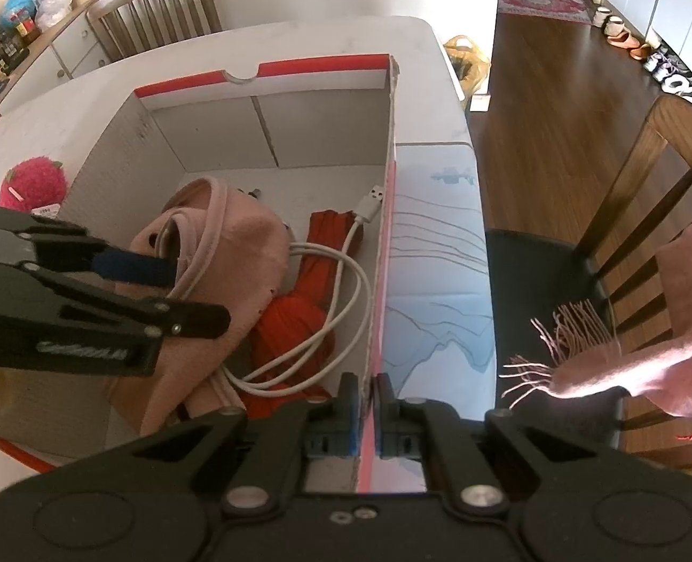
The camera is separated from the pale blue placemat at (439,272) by 27.1 cm.
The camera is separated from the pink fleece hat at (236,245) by 21.9 cm.
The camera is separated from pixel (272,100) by 27.0 cm.
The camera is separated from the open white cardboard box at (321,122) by 28.8 cm.
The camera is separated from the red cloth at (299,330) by 22.2 cm.
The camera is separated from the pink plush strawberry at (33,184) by 32.1 cm.
